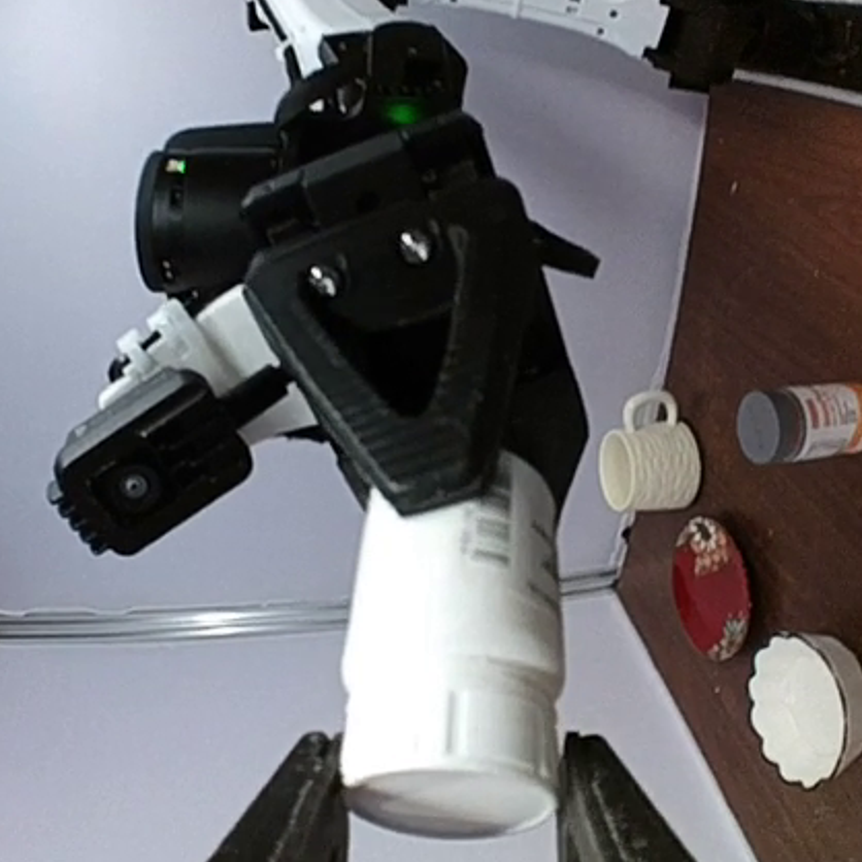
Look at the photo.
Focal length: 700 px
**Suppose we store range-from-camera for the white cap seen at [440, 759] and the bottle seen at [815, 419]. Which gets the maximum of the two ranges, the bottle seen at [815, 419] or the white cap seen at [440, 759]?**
The bottle.

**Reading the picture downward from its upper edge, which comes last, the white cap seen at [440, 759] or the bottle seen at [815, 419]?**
The white cap.

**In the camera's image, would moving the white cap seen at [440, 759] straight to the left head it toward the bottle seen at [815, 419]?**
No.

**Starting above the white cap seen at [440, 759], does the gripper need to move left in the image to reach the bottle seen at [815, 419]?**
No.

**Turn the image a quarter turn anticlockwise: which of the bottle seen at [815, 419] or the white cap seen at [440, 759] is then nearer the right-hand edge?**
The white cap.

